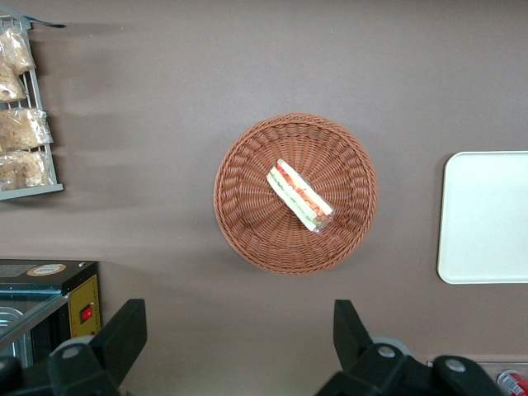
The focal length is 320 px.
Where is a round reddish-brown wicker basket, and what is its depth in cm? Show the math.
Location: (247, 215)
Endpoints: (214, 193), (377, 193)
Span in the image = 377 − 214 = 163 px
True span ≈ 29.2 cm
Depth = focal length × true span / span in the image = 320 × 29.2 / 163 = 57.3 cm
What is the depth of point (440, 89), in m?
0.599
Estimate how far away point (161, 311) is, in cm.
66.9
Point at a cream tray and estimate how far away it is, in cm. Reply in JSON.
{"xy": [487, 217], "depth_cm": 62.9}
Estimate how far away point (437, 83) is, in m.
0.597
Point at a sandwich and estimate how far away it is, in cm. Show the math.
Location: (299, 195)
Endpoints: (287, 206), (309, 185)
Span in the image = √((309 − 287)² + (206 − 185)²) = 30 px
True span ≈ 5.2 cm
Depth = focal length × true span / span in the image = 320 × 5.2 / 30 = 55.5 cm
